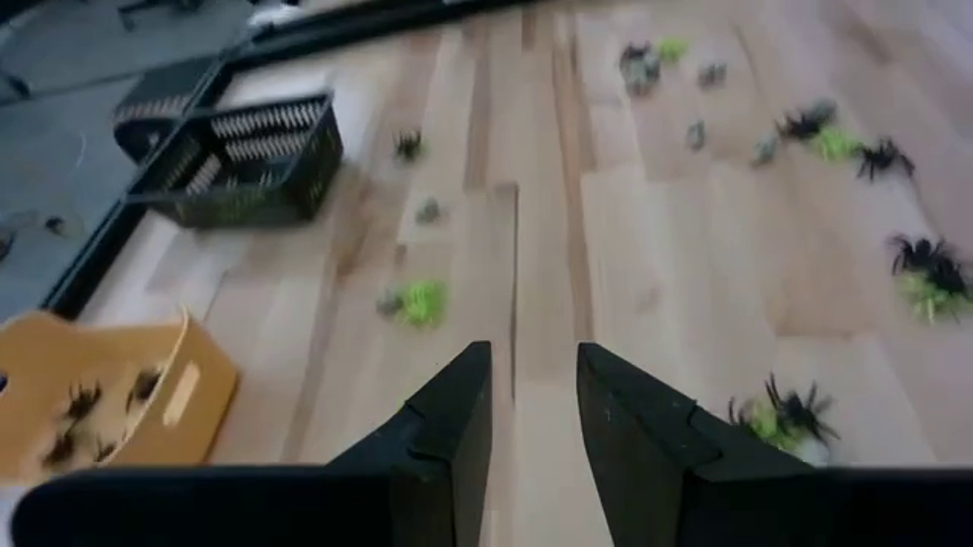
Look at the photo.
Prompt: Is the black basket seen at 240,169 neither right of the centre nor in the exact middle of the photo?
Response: yes

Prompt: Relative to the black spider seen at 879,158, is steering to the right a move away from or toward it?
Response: toward

